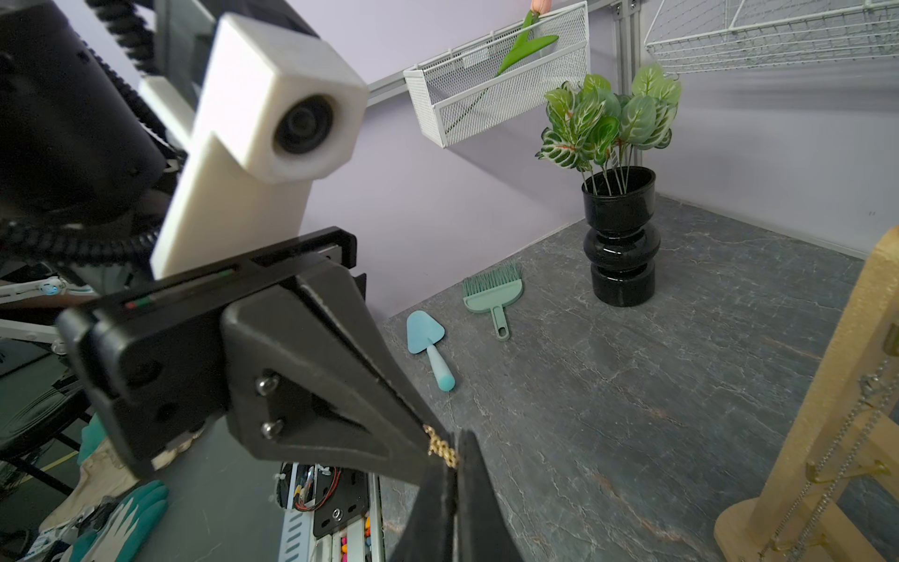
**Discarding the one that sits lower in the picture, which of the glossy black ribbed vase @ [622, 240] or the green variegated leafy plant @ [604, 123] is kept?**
the green variegated leafy plant

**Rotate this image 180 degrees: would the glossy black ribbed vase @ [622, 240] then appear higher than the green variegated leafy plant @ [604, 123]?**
yes

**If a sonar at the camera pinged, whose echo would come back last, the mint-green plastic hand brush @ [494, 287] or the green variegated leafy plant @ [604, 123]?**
the mint-green plastic hand brush

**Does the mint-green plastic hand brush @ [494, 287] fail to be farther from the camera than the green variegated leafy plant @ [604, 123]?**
no

